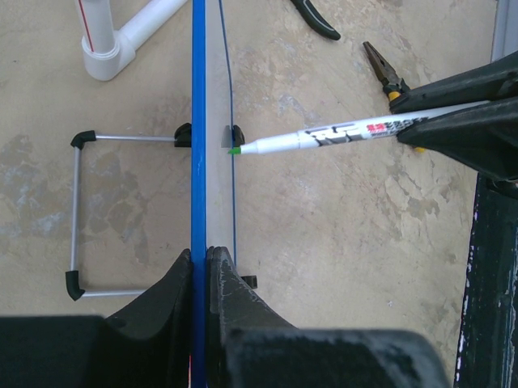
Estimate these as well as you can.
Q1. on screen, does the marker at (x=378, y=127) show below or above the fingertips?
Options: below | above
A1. above

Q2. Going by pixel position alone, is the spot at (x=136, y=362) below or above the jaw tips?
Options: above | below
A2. below

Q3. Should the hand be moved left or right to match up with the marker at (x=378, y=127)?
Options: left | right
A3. right

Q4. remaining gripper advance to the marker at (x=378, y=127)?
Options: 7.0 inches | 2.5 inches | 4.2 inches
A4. 2.5 inches

